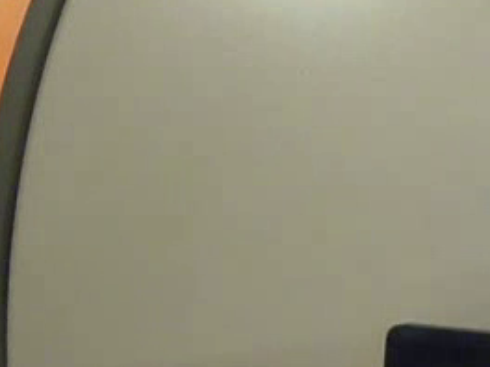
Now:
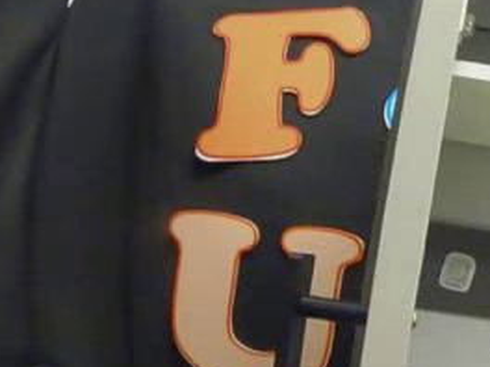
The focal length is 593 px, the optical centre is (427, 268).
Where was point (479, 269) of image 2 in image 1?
hidden
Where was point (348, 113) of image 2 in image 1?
hidden
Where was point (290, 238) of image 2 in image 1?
hidden
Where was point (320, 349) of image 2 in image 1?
out of view
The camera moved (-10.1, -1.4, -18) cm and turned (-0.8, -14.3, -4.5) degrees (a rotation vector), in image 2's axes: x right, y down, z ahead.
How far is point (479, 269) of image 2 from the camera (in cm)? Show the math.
Same point in image 1: hidden, so can't triangulate
Depth by eye ≈ 73.5 cm
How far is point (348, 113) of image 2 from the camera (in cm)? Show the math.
Same point in image 1: hidden, so can't triangulate
Depth by eye ≈ 90.3 cm
